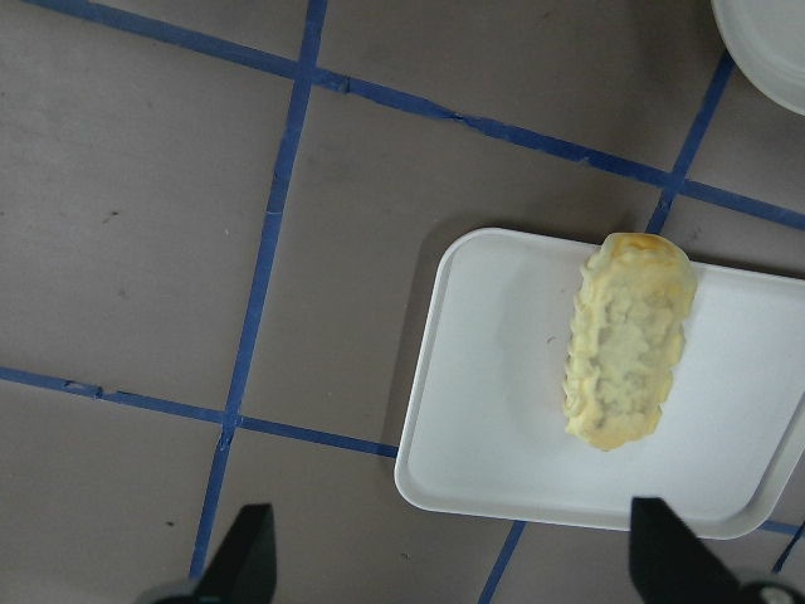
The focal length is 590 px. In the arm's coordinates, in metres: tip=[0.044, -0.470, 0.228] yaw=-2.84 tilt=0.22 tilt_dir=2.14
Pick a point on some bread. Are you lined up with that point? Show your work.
Bread: at (638, 286)
Where the gripper would land: (401, 277)
Offset right in the image: about 0.134 m
Offset up in the image: about 0.004 m
Image right, in the arm's axes = (cos(yaw), sin(yaw)) = (cos(-2.84), sin(-2.84)) = (-0.955, -0.297)
Image up, in the arm's axes = (-sin(yaw), cos(yaw)) = (0.297, -0.955)
Move = offset right * image right + offset up * image up = 0.134 * (-0.955, -0.297) + 0.004 * (0.297, -0.955) = (-0.127, -0.044) m
New position = tip + move = (0.044, -0.470) + (-0.127, -0.044) = (-0.083, -0.514) m
Length of the move = sqrt((-0.127)^2 + (-0.044)^2) = 0.134 m
Lined up (within 0.02 m)? 0.134 >= 0.02, so no
